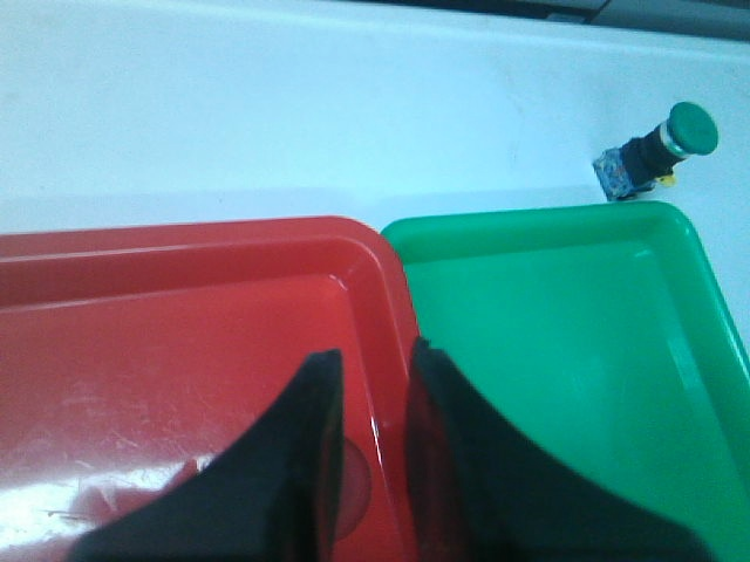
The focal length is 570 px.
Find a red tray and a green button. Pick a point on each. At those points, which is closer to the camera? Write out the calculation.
Red tray: at (149, 340), depth ≈ 28.2 cm
Green button: at (691, 125), depth ≈ 37.4 cm
Depths: 28.2 < 37.4
Closer: red tray
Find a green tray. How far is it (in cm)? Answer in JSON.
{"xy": [584, 315], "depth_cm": 38.4}
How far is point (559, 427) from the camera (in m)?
0.34
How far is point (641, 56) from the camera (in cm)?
51.0
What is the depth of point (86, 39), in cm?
32.6
